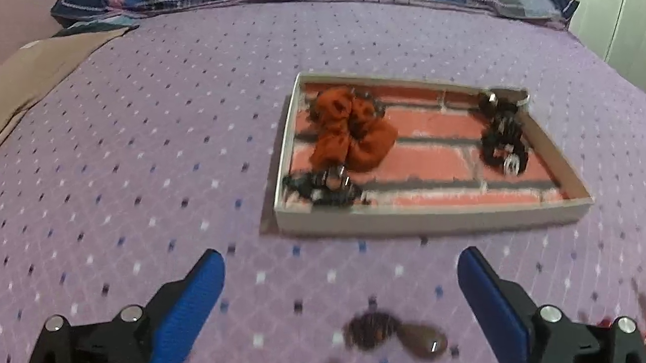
**Hey, quick question: would the orange scrunchie be too wide for the gripper if the fingers open to 3.2 cm? (Y/N)**
Y

**Please state how far the shallow brick-patterned tray @ x=434, y=184 has to travel left/right, up/down and forward/back, in directions relative to the camera, to get to the orange scrunchie @ x=356, y=139.**
Left: 7.9 cm; up: 4.6 cm; forward: 1.0 cm

